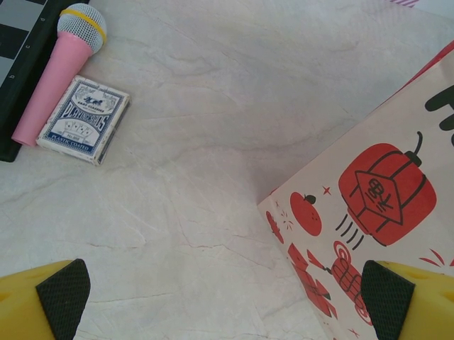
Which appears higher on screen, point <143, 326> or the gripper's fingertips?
the gripper's fingertips
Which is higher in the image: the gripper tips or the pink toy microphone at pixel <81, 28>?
the pink toy microphone at pixel <81, 28>
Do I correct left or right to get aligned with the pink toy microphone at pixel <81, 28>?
left
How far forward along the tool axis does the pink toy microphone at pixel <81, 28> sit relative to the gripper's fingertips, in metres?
0.281 m
